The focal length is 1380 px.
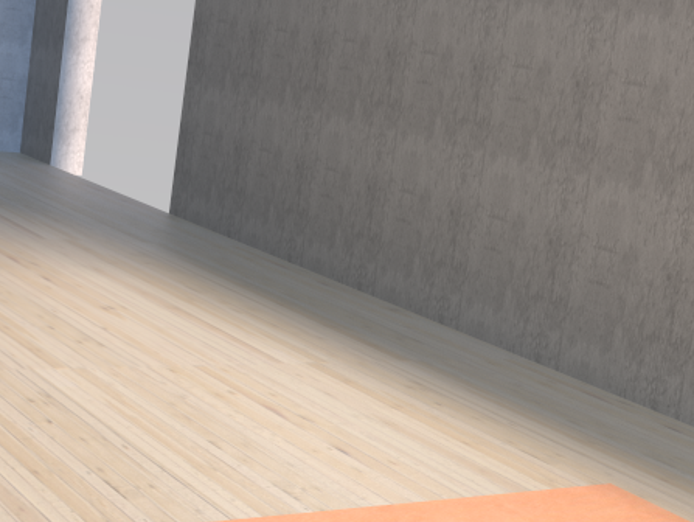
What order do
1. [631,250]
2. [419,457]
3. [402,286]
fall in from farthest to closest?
[402,286]
[631,250]
[419,457]

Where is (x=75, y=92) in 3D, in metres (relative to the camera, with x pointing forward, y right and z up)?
(7.58, -1.50, 0.93)

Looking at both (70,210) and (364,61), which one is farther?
(70,210)

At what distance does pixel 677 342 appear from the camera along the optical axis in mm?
3917

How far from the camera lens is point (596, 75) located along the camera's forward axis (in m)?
4.20

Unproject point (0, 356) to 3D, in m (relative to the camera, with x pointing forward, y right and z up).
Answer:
(3.53, -0.89, -0.25)

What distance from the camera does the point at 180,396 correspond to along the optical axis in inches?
134

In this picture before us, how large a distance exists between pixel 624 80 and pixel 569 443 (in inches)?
47.3

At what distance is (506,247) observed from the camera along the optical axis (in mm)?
4516

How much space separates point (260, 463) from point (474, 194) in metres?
1.90

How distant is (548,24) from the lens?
14.4 feet

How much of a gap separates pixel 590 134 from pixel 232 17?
7.49ft

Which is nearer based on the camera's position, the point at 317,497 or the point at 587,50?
the point at 317,497

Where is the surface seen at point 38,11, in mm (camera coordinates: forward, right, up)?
(7785, -1748, 1409)

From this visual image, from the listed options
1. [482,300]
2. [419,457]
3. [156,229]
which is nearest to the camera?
[419,457]

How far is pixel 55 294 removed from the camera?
14.3 feet

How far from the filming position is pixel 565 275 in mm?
4290

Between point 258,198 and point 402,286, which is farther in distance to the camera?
point 258,198

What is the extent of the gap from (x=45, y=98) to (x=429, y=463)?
5.06 m

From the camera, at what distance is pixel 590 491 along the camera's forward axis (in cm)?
312

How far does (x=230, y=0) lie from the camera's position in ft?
19.8

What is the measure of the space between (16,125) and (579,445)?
17.1 feet

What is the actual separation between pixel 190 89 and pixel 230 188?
608 millimetres
